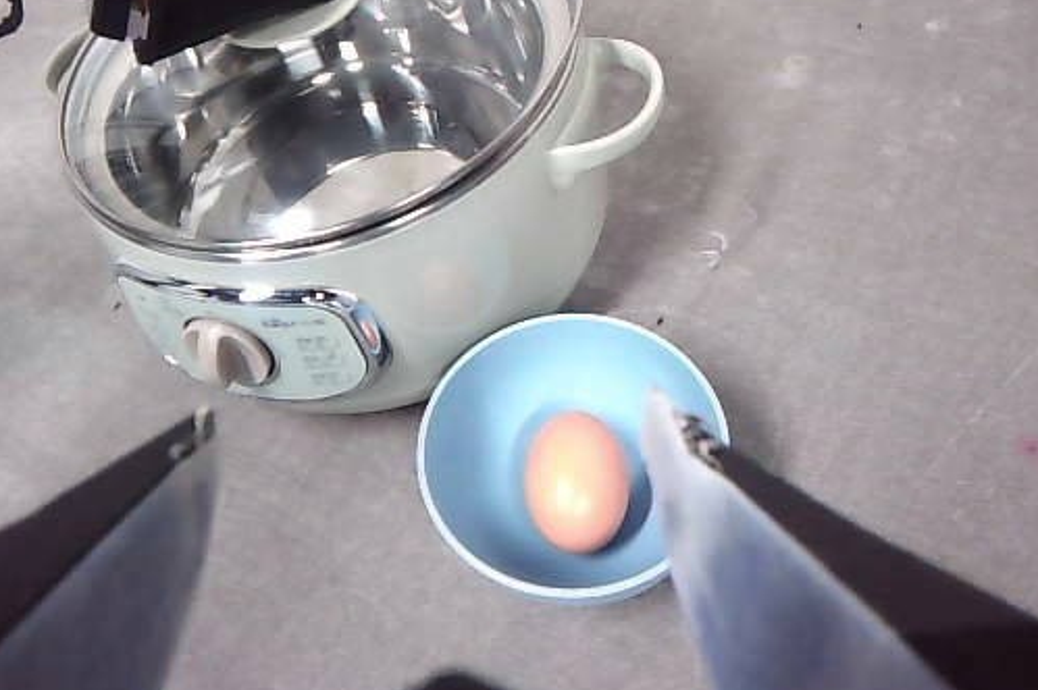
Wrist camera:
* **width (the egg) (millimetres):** 41
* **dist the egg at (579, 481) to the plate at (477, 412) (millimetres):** 54
